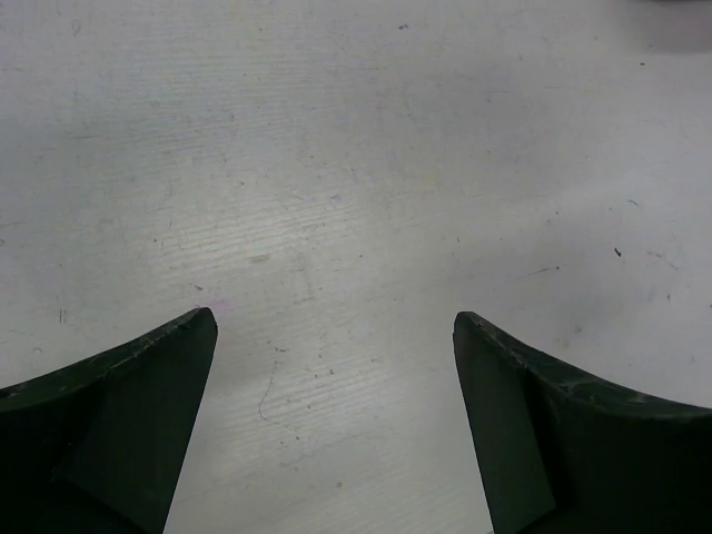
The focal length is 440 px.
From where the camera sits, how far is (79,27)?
0.751ft

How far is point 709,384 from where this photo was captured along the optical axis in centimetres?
36.1

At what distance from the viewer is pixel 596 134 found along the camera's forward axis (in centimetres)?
34.1

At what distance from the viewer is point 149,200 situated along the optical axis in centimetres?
23.4

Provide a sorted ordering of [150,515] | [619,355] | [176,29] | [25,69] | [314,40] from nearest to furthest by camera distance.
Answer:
1. [150,515]
2. [25,69]
3. [176,29]
4. [314,40]
5. [619,355]

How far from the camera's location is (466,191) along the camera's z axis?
298 millimetres

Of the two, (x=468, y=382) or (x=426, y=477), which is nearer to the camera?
(x=468, y=382)

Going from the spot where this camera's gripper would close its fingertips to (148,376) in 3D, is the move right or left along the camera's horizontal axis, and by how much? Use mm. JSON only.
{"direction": "left", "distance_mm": 42}

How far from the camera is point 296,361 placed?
0.829 ft

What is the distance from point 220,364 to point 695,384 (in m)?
0.38

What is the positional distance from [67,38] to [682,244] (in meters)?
0.46

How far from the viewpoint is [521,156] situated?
31.5 cm

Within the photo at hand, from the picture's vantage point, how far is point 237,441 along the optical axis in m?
0.24

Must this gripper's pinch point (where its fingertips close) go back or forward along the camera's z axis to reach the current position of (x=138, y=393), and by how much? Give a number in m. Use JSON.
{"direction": "back", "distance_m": 0.051}

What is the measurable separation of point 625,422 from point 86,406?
0.09m

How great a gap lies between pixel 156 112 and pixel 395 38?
6.36 inches

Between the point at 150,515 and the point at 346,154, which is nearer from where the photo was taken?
the point at 150,515

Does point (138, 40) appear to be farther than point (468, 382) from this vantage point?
Yes

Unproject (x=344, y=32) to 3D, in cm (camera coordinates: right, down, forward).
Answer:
(-0.2, -15.3, 27.8)

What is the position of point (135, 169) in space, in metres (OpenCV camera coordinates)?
(-0.114, -0.054, 0.233)

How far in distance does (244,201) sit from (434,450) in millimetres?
193

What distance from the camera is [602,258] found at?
33.3 cm

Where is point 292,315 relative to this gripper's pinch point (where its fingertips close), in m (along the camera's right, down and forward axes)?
(-0.027, 0.009, 0.104)

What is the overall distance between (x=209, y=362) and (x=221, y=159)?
138 millimetres

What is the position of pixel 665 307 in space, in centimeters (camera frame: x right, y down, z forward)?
(25.9, 3.0, 35.1)

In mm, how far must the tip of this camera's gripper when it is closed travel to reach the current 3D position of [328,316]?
112

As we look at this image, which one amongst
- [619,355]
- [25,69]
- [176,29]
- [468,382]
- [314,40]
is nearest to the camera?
[468,382]
